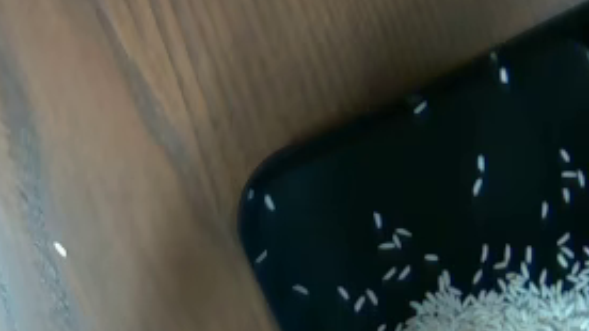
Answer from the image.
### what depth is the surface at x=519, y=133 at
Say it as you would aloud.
three hundred one millimetres

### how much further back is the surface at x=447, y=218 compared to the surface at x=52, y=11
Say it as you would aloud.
forty millimetres

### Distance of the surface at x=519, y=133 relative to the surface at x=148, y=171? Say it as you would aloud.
one hundred fifty-one millimetres

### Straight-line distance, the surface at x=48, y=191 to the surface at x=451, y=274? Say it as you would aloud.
one hundred sixty-one millimetres

